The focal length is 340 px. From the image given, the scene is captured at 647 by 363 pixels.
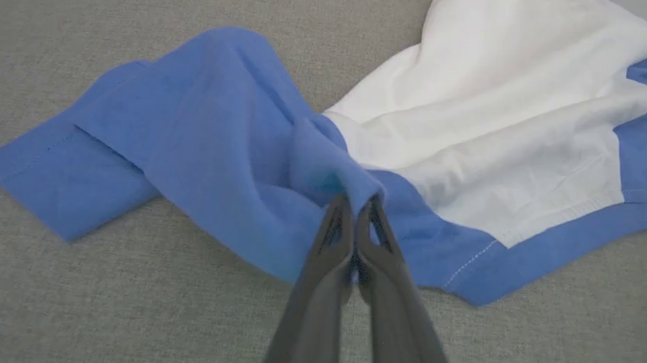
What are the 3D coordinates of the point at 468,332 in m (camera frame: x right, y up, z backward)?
(0.069, -0.072, -0.156)

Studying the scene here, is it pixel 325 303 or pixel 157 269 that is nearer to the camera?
pixel 325 303

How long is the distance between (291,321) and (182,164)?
0.374 ft

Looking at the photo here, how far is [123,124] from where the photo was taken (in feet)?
0.600

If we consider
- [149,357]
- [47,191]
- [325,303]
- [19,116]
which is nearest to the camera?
[325,303]

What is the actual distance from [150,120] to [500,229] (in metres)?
0.194

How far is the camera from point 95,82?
0.196m

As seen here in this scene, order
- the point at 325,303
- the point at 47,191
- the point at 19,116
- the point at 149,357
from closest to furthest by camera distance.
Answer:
the point at 325,303, the point at 149,357, the point at 47,191, the point at 19,116

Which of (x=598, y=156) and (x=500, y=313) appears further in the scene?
(x=598, y=156)

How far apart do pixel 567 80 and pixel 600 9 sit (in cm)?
10.3

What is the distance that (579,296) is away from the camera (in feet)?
0.550

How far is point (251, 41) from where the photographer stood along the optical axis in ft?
0.621

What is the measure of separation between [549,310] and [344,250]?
146mm

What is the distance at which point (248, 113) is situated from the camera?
16.0 centimetres

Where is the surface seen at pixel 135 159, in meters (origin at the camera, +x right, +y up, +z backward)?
(-0.095, 0.011, -0.175)

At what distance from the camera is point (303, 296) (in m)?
0.070

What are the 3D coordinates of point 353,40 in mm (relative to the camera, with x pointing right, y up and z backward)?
(23, 106, -252)

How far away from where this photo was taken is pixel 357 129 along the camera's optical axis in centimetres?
18.1

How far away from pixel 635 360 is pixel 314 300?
196 mm

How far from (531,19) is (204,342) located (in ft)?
1.036

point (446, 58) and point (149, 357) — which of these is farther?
point (446, 58)

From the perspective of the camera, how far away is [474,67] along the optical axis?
230 millimetres

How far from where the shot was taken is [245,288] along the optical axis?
156 mm
